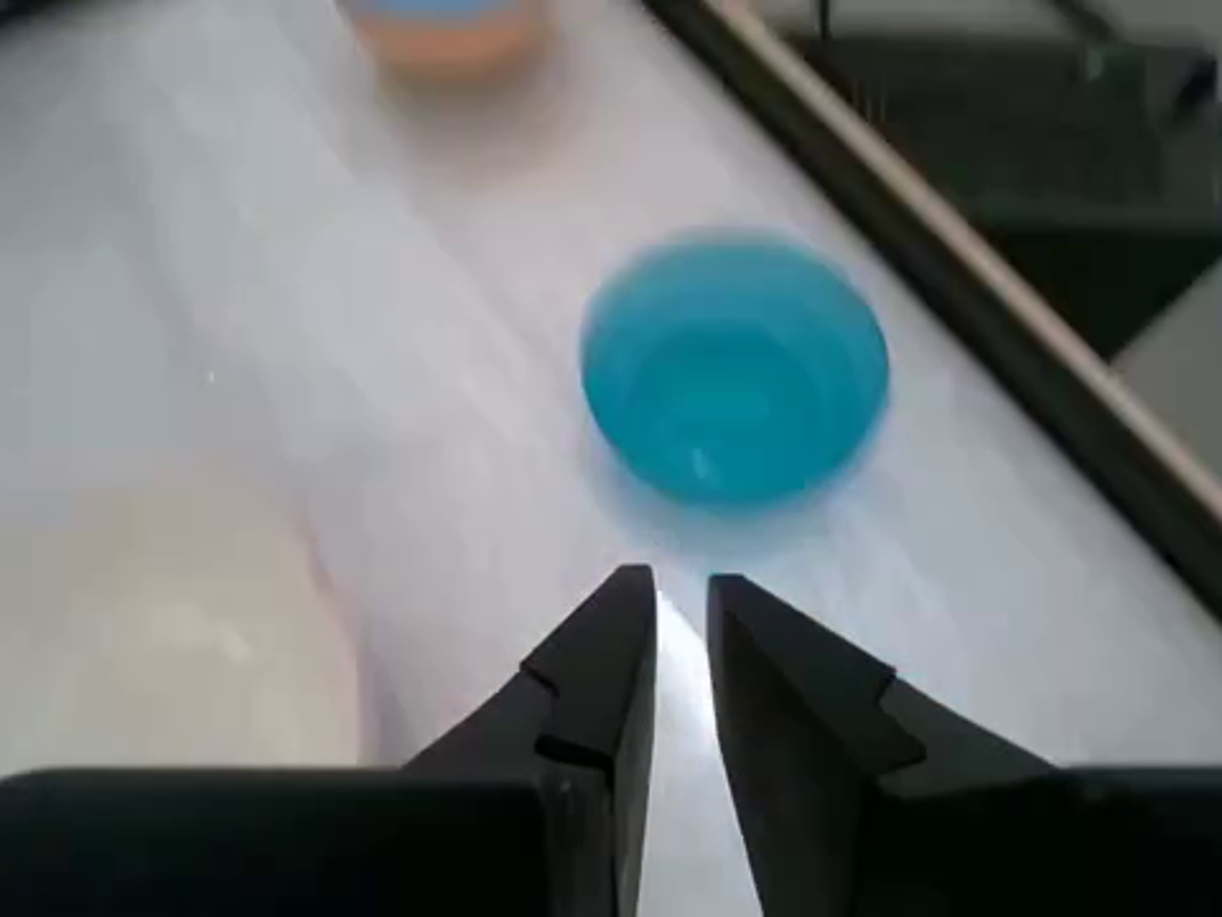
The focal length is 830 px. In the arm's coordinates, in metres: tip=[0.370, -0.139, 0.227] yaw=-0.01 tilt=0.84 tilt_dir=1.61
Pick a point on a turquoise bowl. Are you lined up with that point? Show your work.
Turquoise bowl: at (734, 370)
Going straight down, the gripper lands at: (666, 788)
Offset right in the picture ≈ 0.035 m
Offset up in the picture ≈ 0.168 m
Picture right, in the arm's axes = (cos(yaw), sin(yaw)) = (cos(-0.01), sin(-0.01)) = (1.000, -0.010)
Picture up, in the arm's axes = (-sin(yaw), cos(yaw)) = (0.010, 1.000)
Move = offset right * picture right + offset up * picture up = 0.035 * (1.000, -0.010) + 0.168 * (0.010, 1.000) = (0.037, 0.168) m
New position = tip + move = (0.370, -0.139) + (0.037, 0.168) = (0.407, 0.029) m
Distance to move = sqrt(0.037^2 + 0.168^2) = 0.172 m
Lined up (within 0.02 m)? 0.172 >= 0.02, so no
